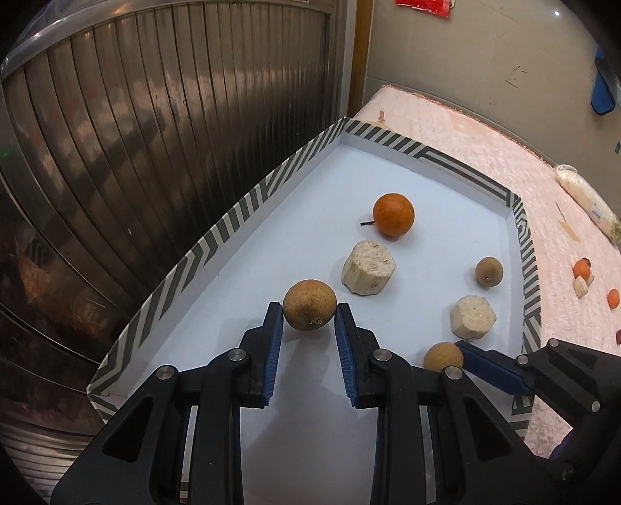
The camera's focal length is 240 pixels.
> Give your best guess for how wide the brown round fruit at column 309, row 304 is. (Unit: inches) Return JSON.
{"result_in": 1.0}
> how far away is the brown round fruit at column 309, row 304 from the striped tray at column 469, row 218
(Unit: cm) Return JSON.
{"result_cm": 19.6}
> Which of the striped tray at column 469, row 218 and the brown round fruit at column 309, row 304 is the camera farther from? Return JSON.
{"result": "striped tray"}
